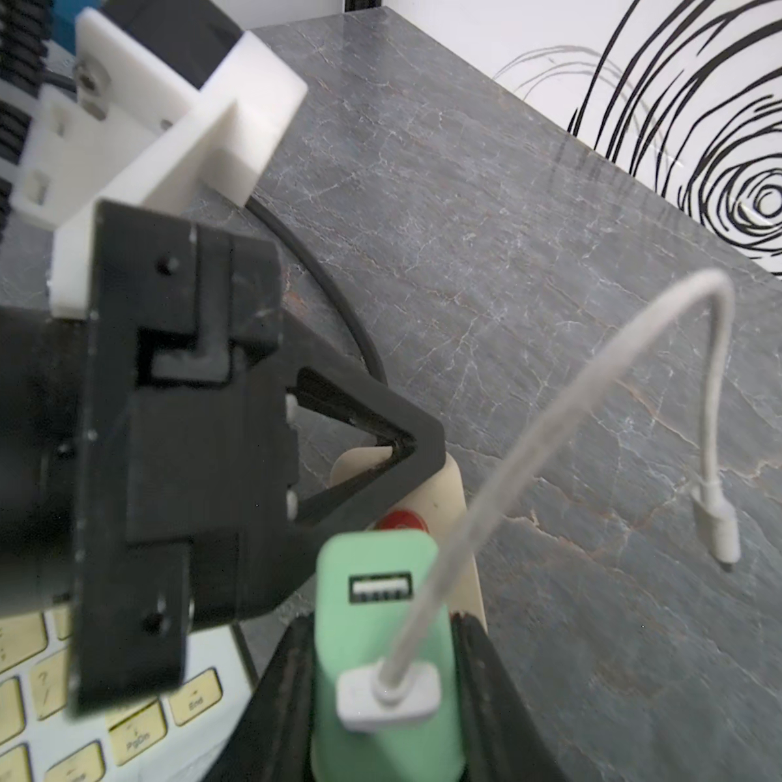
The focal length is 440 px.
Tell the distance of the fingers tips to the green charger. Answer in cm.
2.0
